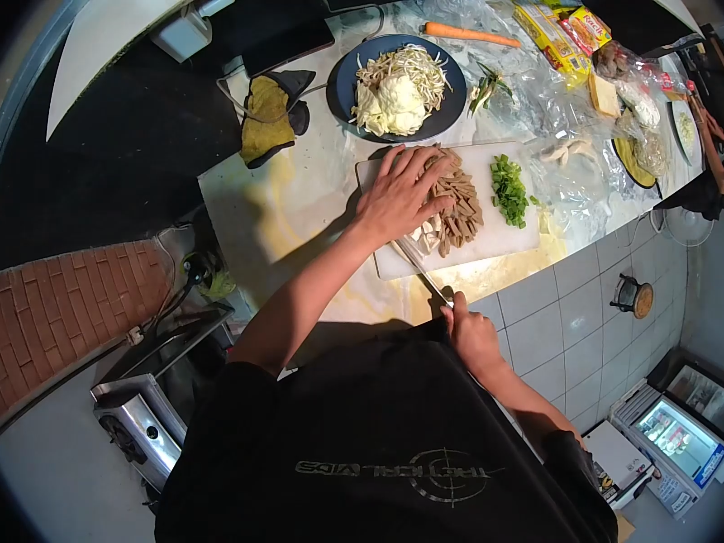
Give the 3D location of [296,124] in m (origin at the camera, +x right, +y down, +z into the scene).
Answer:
(-0.107, -0.233, 0.392)

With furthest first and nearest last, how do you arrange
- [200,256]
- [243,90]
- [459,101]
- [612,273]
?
[612,273] > [200,256] > [243,90] > [459,101]

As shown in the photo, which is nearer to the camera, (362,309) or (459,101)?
(459,101)

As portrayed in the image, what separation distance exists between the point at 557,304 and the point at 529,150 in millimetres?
1368

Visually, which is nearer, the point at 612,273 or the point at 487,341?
the point at 487,341

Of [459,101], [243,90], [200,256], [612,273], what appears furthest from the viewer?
[612,273]

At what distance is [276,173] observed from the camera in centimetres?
42.0

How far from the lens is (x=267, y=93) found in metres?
0.37

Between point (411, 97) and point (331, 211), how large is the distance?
0.700 feet

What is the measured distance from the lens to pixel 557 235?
0.43m

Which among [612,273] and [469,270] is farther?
[612,273]

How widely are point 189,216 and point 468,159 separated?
1.28 m

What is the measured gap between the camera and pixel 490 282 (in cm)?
44.8

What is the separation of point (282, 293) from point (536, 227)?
422mm

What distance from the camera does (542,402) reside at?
331mm

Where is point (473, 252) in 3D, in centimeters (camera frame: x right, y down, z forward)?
(18.1, -3.1, 43.0)

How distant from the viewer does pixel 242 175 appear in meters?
0.42

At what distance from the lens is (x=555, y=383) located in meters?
1.44

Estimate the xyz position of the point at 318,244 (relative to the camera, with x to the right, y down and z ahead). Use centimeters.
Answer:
(-7.0, -4.2, 44.5)

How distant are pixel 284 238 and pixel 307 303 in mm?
149

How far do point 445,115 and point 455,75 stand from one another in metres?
0.07

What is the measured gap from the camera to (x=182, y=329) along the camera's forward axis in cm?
129.8

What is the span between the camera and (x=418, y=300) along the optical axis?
45.7 centimetres
